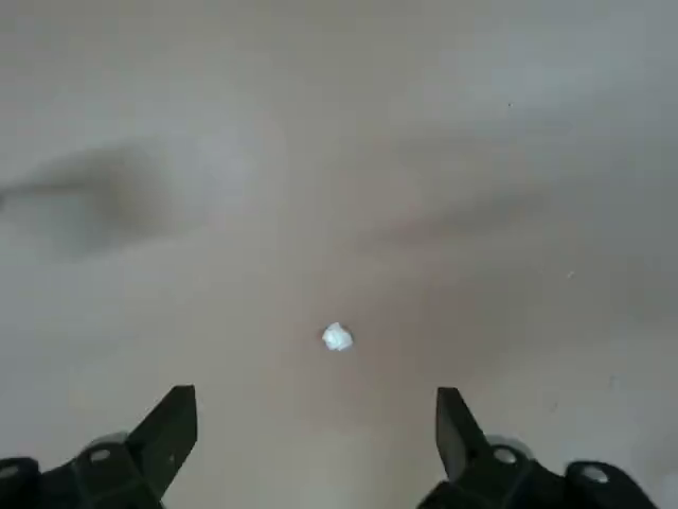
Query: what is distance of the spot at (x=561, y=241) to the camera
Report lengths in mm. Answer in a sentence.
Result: The camera sees the spot at (x=561, y=241) at a depth of 508 mm.
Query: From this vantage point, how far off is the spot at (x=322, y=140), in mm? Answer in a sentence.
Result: From where the picture was taken, the spot at (x=322, y=140) is about 472 mm away.
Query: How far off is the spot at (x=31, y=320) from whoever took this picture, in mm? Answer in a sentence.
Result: The distance from the camera to the spot at (x=31, y=320) is 521 mm.
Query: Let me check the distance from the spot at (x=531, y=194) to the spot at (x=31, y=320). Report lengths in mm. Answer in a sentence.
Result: Going straight from the spot at (x=531, y=194) to the spot at (x=31, y=320) covers 645 mm.
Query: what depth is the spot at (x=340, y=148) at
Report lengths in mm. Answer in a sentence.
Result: The depth of the spot at (x=340, y=148) is 475 mm.
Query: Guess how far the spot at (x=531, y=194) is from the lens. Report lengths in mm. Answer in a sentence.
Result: The camera is separated from the spot at (x=531, y=194) by 493 mm.
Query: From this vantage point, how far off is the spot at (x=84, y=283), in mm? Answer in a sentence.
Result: The scene depth at the spot at (x=84, y=283) is 510 mm.
